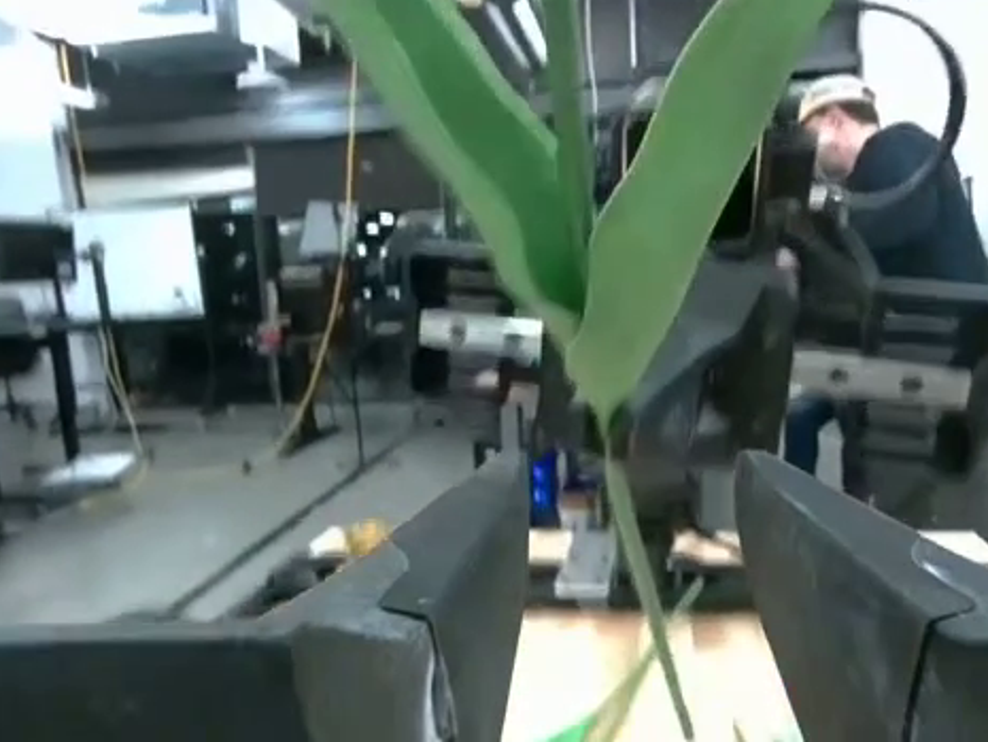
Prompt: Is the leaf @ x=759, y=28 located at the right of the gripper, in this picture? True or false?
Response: True

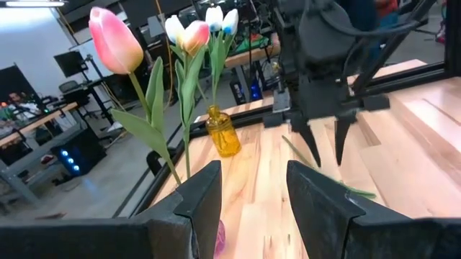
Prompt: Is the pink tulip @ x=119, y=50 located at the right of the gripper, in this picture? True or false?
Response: False

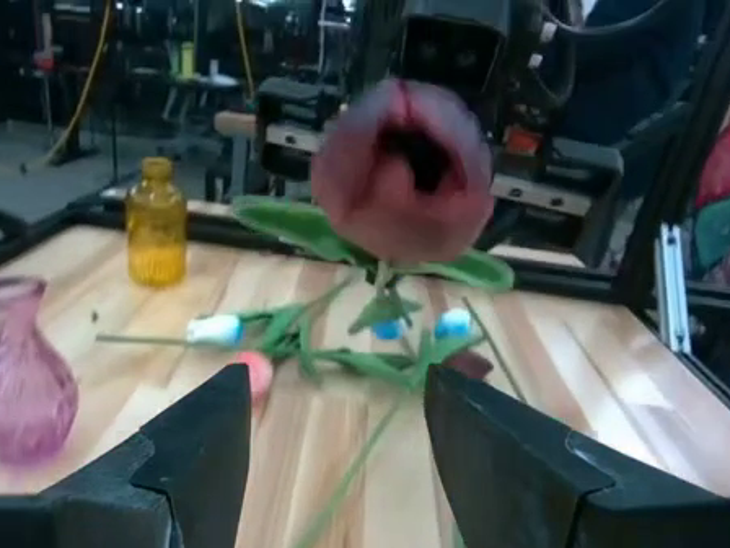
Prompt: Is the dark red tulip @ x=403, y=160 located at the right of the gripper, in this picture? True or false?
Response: True

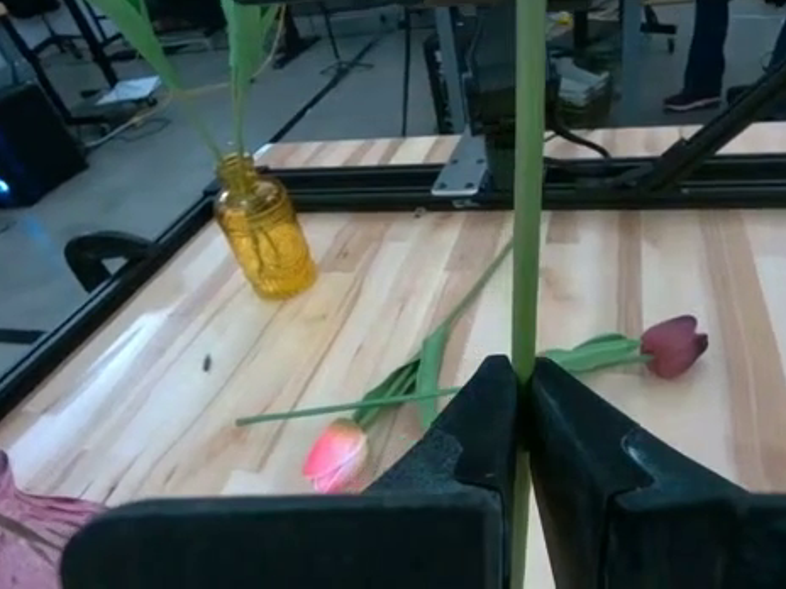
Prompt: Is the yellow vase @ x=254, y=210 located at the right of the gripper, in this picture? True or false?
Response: False

